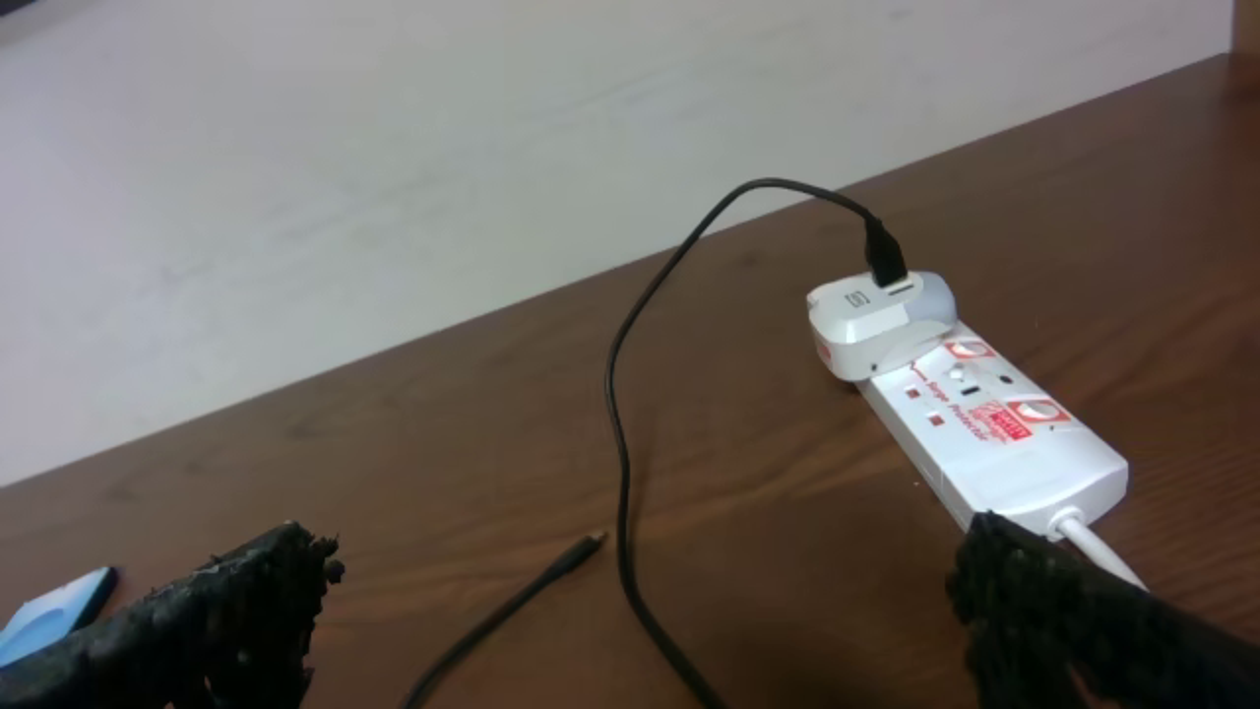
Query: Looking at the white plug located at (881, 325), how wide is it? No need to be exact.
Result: 7 cm
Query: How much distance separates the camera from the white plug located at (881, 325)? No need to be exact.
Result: 33 cm
